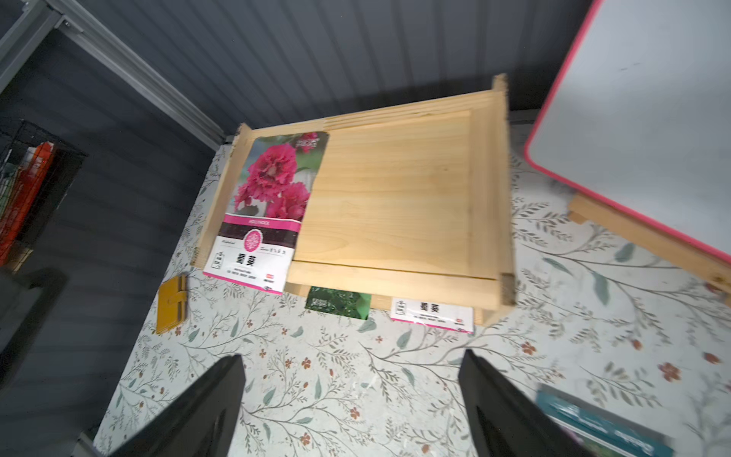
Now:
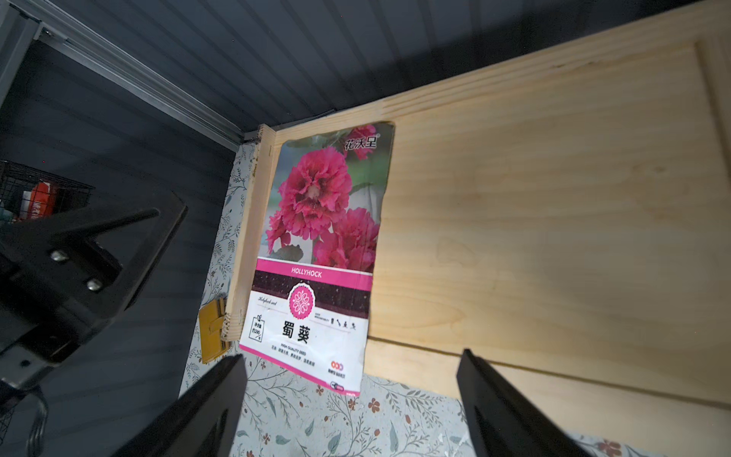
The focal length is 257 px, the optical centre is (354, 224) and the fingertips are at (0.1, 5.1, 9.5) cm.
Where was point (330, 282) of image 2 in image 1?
[274, 227]
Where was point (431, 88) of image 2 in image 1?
[353, 115]
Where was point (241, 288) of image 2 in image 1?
[210, 234]
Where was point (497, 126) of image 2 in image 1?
[382, 141]
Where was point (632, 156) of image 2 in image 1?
[436, 162]
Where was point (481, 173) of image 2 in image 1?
[369, 166]
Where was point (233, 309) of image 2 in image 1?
[201, 247]
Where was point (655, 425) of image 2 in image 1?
[421, 287]
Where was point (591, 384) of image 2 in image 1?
[400, 272]
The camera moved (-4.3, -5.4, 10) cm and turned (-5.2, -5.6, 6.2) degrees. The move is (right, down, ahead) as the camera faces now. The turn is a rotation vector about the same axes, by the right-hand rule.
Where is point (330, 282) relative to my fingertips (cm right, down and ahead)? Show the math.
In image 1: (274, 227)
Lens distortion: small
Corrected for the turn = (274, 227) rotated by (5.2, 5.6, -6.2) degrees = (300, 211)
Disparity in y = 211 - 282 = -71 px
Pixels from centre = 211 - 224 = -13 px
Depth = (focal length × move down - pixels from centre × move ahead) / disparity = (257 × (-5.4) - (-13) × 10) / (-71) = (-1387.8 - (-130)) / (-71) = -1257.8 / (-71) = 17.7 cm
Right of the camera ≈ -1.6 cm
Down from the camera ≈ 3.8 cm
Offset = (right, down, depth) - fingertips = (-1.6, 3.8, 17.7) - (0.1, 5.1, 9.5) = (-1.7, -1.3, 8.2) cm
Is that point where the fingertips would close? no
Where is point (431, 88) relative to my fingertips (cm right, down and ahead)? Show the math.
In image 1: (353, 115)
Lens distortion: small
Corrected for the turn = (353, 115) rotated by (5.2, 5.6, -6.2) degrees = (365, 85)
Disparity in x = 365 - 431 = -66 px
Pixels from centre = 365 - 354 = 11 px
Depth = (focal length × move right - pixels from centre × move ahead) / disparity = (257 × (-4.3) - 11 × 10) / (-66) = (-1105.1 - 110) / (-66) = -1215.1 / (-66) = 18.4 cm
Right of the camera ≈ 5.6 cm
Down from the camera ≈ -9.2 cm
Offset = (right, down, depth) - fingertips = (5.6, -9.2, 18.4) - (0.1, 5.1, 9.5) = (5.5, -14.3, 8.9) cm
Is that point where the fingertips would close? no
